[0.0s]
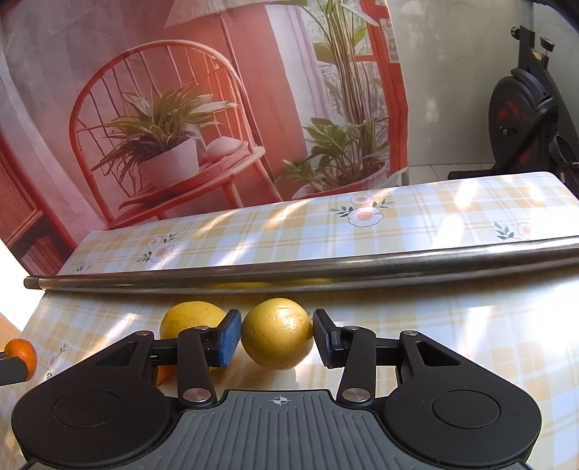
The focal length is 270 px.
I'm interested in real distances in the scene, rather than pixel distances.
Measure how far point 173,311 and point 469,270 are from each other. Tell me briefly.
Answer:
236 millimetres or so.
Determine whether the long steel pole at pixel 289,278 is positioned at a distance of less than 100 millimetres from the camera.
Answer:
nope
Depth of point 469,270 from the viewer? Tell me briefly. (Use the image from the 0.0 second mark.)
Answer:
It's roughly 174 millimetres from the lens.
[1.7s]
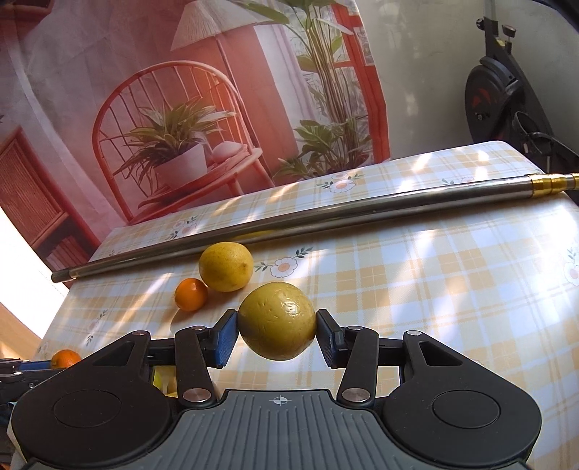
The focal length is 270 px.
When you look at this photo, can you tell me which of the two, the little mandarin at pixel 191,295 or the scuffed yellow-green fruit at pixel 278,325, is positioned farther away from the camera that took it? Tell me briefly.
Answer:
The little mandarin is further away.
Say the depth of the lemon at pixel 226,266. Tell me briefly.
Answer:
About 274 millimetres from the camera.
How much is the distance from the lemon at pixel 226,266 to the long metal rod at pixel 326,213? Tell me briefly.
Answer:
roughly 127 millimetres
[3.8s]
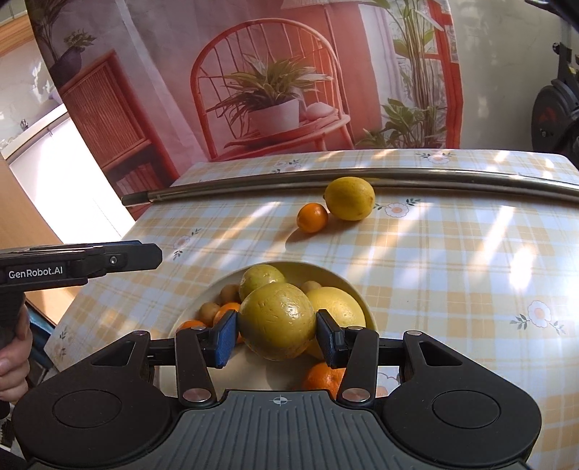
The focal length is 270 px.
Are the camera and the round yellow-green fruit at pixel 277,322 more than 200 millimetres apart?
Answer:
nope
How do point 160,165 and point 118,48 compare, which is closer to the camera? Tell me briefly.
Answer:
Point 118,48 sits closer.
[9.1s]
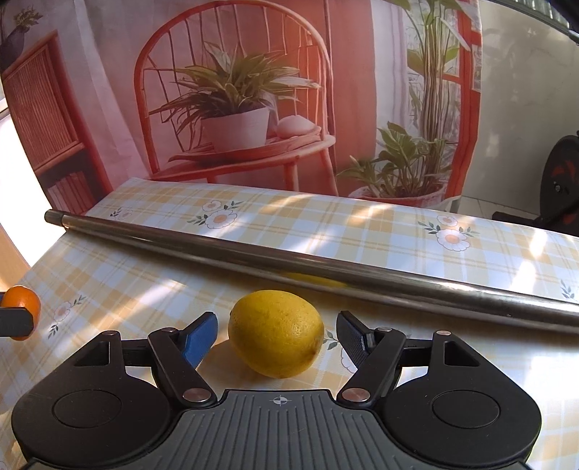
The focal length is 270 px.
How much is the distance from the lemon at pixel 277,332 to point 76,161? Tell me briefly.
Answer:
Best guess: 615 millimetres.
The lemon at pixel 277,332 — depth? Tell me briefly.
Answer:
The lemon at pixel 277,332 sits about 149 millimetres away.
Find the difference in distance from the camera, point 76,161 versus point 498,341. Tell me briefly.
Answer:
Just about 315 millimetres.
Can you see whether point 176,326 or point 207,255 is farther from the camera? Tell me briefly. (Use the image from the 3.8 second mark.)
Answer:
Point 207,255 lies farther out.
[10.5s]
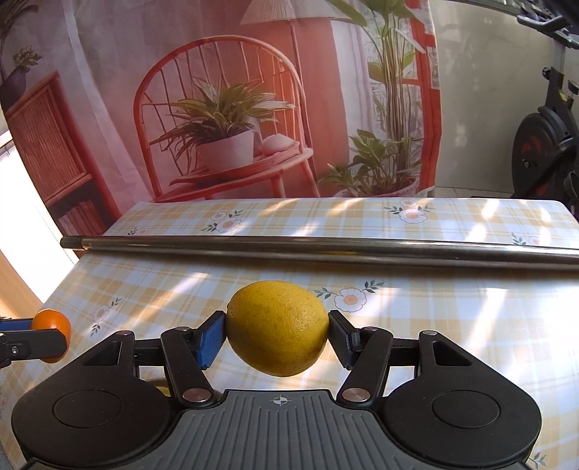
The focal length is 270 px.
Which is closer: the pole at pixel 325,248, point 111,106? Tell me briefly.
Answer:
Looks like the pole at pixel 325,248.
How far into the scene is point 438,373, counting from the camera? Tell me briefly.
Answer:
Point 438,373 sits about 61 millimetres away.
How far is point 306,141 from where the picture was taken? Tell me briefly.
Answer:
About 675 millimetres from the camera.
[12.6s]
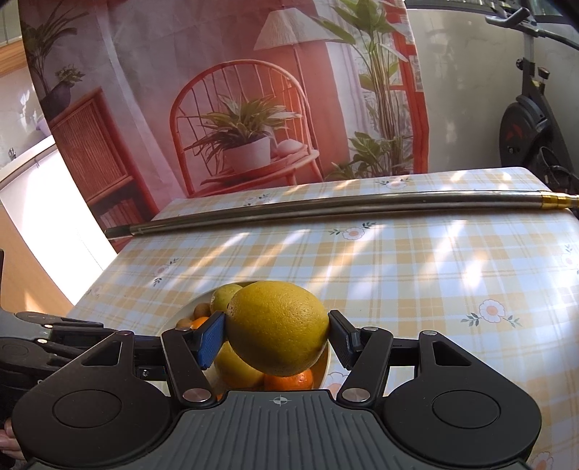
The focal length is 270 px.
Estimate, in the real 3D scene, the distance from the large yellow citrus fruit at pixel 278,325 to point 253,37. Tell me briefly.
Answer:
It's about 783 millimetres.
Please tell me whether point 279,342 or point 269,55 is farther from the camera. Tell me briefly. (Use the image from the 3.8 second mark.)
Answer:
Point 269,55, it's more distant.
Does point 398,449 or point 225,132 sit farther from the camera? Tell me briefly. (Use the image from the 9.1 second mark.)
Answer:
That would be point 225,132.
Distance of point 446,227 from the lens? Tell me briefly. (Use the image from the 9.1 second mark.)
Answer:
Somewhere near 261 millimetres.
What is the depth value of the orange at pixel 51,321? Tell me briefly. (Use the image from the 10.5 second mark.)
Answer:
Looks like 130 millimetres.
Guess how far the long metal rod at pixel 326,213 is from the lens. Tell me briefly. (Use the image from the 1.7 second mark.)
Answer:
It's about 306 millimetres away.
